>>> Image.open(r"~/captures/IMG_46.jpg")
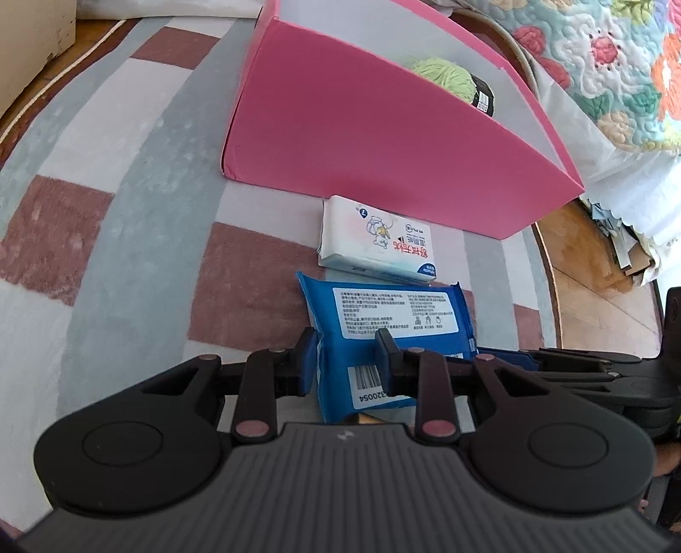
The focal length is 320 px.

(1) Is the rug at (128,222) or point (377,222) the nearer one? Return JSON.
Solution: {"value": "rug at (128,222)"}
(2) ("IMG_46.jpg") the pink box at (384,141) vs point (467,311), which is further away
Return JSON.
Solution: {"value": "point (467,311)"}
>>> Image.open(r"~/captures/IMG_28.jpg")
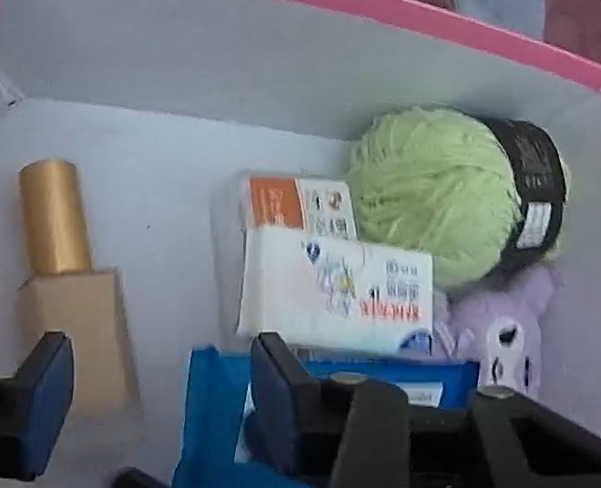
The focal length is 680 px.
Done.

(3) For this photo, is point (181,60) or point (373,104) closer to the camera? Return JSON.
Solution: {"value": "point (181,60)"}
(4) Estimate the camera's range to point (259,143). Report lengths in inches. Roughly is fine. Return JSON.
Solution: {"value_in": 12}
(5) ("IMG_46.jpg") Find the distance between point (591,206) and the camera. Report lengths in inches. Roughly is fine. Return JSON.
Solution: {"value_in": 21}
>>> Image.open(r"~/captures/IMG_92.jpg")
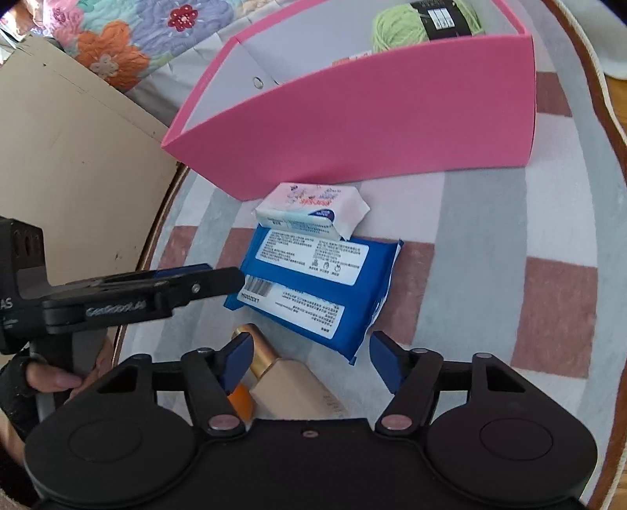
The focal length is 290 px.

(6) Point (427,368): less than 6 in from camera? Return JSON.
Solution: {"value": true}
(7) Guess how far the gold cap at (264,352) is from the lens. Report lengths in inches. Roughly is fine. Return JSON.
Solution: {"value_in": 8}
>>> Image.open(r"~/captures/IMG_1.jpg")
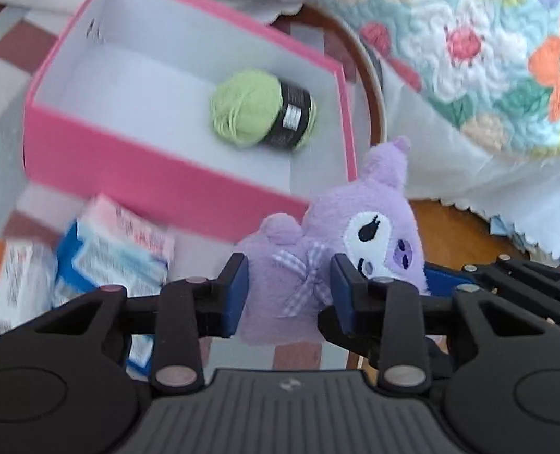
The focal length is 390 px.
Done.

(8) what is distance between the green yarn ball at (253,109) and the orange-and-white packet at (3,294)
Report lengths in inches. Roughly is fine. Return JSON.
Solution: {"value_in": 11}
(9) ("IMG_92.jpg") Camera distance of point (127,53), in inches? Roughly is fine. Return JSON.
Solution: {"value_in": 12}
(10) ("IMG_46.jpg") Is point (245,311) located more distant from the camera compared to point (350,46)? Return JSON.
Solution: {"value": true}
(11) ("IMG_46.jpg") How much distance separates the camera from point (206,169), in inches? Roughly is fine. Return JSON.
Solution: {"value_in": 7}
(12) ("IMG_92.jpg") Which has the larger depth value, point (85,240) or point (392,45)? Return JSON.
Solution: {"value": "point (85,240)"}
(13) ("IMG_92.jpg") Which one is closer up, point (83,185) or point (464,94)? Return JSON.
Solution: {"value": "point (464,94)"}
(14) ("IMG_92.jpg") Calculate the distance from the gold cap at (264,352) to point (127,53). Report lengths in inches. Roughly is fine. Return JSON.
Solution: {"value_in": 19}
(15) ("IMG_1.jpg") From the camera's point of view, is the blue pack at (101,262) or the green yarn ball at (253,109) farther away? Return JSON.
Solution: {"value": "green yarn ball"}
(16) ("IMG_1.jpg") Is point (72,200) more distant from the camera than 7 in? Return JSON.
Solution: {"value": true}
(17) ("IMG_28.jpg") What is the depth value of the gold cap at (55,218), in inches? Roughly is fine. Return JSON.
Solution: {"value_in": 9}
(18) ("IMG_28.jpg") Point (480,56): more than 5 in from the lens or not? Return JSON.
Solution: {"value": true}
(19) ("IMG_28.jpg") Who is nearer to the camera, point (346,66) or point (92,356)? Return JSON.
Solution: {"value": "point (92,356)"}
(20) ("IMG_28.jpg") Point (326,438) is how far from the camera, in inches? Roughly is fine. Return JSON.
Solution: {"value_in": 4}
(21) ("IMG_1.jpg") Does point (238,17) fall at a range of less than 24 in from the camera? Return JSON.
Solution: {"value": true}
